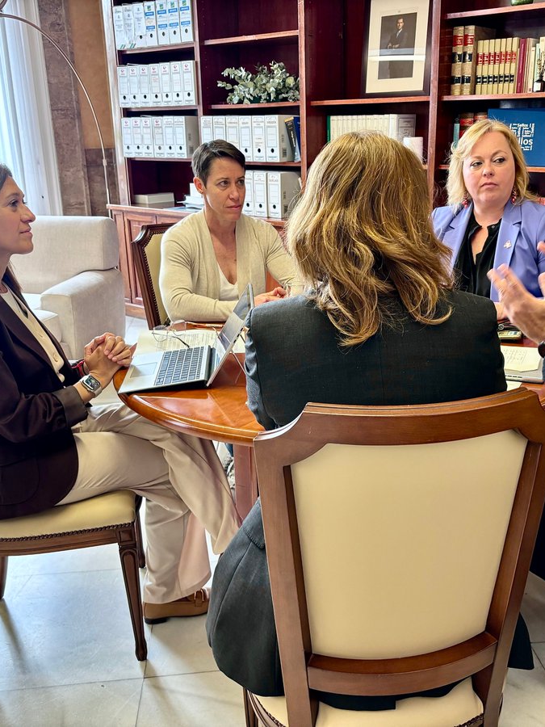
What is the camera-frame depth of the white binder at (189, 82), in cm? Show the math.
Opposite edges: (187, 60), (190, 105)
Physical span across the line of sight ≈ 28.9 cm
Span in pixels = sqrt((190 - 187)^2 + (105 - 60)^2) = 45 px
Focal length ≈ 700 px
Depth = focal length * physical span / span in pixels = 700 * 28.9 / 45 = 449.6 cm
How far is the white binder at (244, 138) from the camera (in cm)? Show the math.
Opposite edges: (245, 115), (246, 160)
Physical span across the line of sight ≈ 27.9 cm
Span in pixels = sqrt((246 - 245)^2 + (160 - 115)^2) = 45 px
Depth = focal length * physical span / span in pixels = 700 * 27.9 / 45 = 434.0 cm
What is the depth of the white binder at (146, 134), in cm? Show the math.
Opposite edges: (146, 116), (147, 157)
Physical span across the line of sight ≈ 28.5 cm
Span in pixels = sqrt((147 - 146)^2 + (157 - 116)^2) = 41 px
Depth = focal length * physical span / span in pixels = 700 * 28.5 / 41 = 486.6 cm
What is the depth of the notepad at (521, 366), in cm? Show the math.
Opposite edges: (504, 363), (542, 363)
Physical span across the line of sight ≈ 9.9 cm
Span in pixels = 542 - 504 = 38 px
Depth = focal length * physical span / span in pixels = 700 * 9.9 / 38 = 182.4 cm
